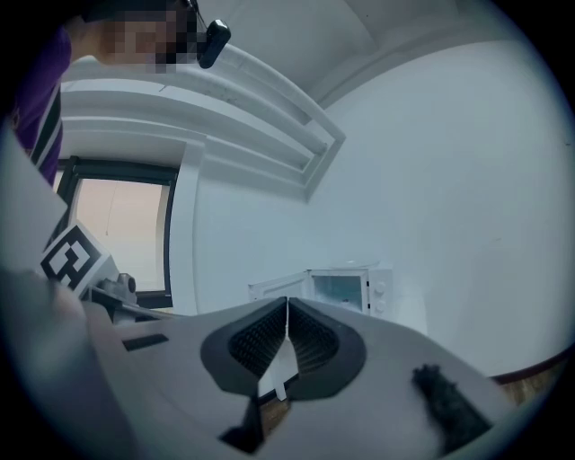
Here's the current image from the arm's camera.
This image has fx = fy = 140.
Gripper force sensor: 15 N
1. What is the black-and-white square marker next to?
The black-and-white marker is next to the window, on the left side of the view.
2. Not the pixel distance, the real one: how far is point (183, 127) from the microwave @ (345, 290)?
Approximately 1550mm.
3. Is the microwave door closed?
No, it's open.
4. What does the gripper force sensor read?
The gripper force sensor reads 15 N.
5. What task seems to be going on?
Possibly using a gripper near an open microwave.
